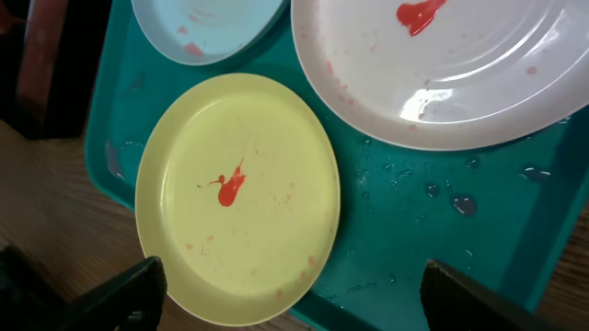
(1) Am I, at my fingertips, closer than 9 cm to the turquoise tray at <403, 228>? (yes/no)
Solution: no
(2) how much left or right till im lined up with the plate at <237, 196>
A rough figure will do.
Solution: 4 cm left
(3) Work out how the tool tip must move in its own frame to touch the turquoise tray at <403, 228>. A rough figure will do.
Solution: 7 cm right / 5 cm down / 9 cm forward
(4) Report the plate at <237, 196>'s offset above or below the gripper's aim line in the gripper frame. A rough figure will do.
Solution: 5 cm down
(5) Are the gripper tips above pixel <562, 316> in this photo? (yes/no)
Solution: yes
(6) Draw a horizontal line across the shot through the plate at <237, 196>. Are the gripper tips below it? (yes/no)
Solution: yes
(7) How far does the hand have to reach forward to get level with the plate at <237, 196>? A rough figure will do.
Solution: 13 cm
